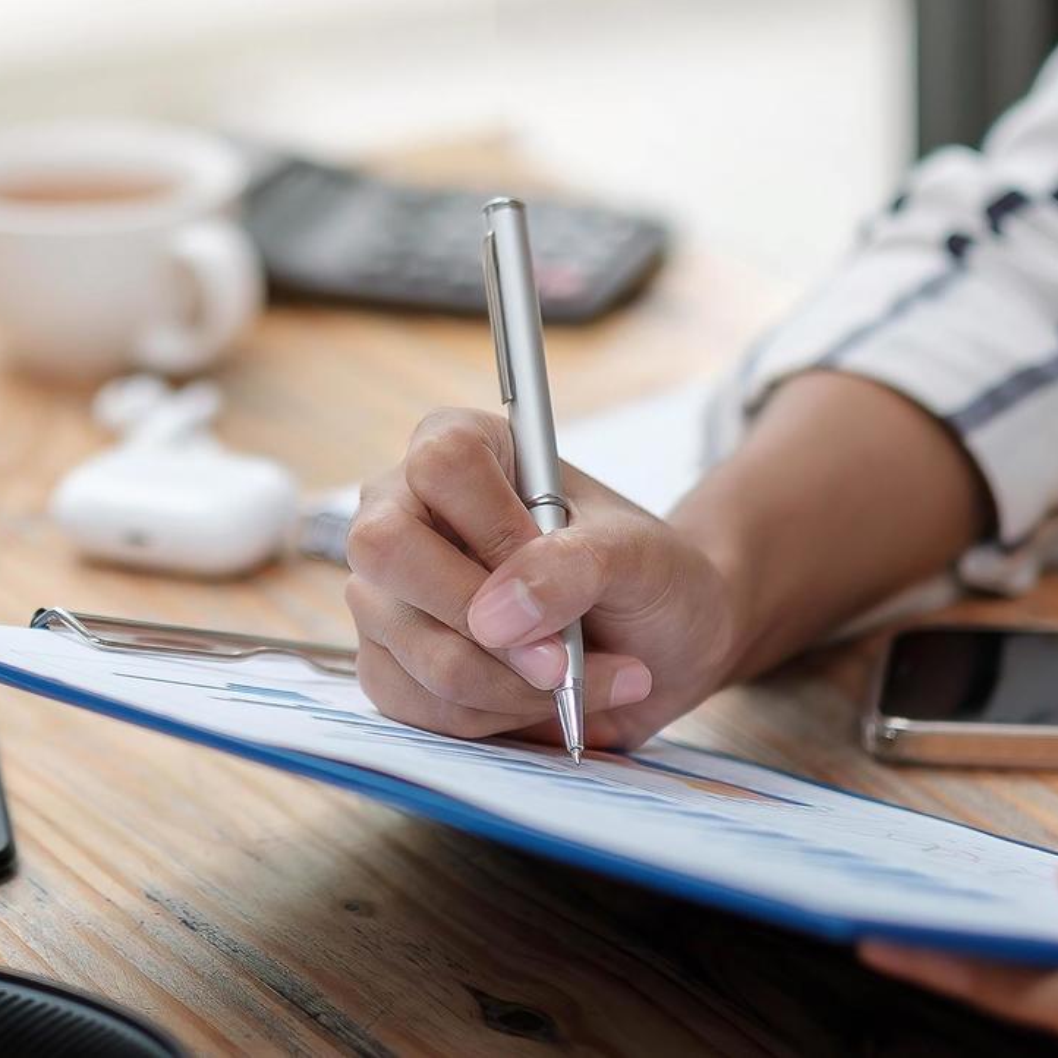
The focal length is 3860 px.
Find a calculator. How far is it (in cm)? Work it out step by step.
Location: (434, 242)
Endpoints: (242, 222), (657, 268)
Size in pixels = √((657 - 242)² + (268 - 222)²) = 418 px
True size ≈ 13.2 cm
Distance = focal length × true size / size in pixels = 3860 × 13.2 / 418 = 121.9 cm
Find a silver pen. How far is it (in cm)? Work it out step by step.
Location: (531, 413)
Endpoints: (503, 197), (576, 758)
Size in pixels = √((576 - 503)² + (758 - 197)²) = 566 px
True size ≈ 12.8 cm
Distance = focal length × true size / size in pixels = 3860 × 12.8 / 566 = 87.3 cm
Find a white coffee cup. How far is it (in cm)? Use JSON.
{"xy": [98, 245], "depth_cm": 112.7}
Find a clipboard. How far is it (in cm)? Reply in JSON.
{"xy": [545, 793], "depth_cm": 76.4}
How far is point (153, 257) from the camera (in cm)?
113.4
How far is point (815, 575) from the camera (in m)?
0.933
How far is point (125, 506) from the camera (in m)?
1.016
